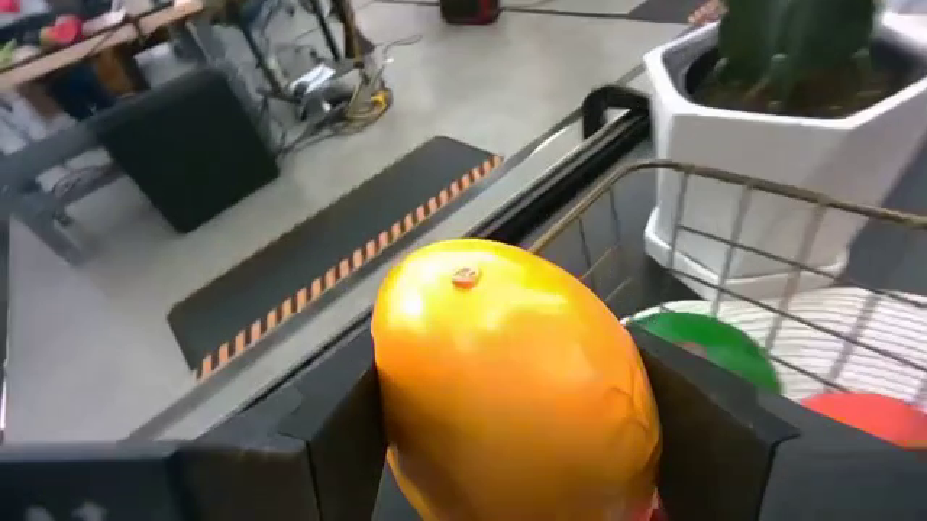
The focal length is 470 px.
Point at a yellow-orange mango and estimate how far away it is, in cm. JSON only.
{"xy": [506, 361], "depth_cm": 7.5}
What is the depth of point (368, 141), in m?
2.507
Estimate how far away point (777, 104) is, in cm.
23.9
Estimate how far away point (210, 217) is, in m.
2.315
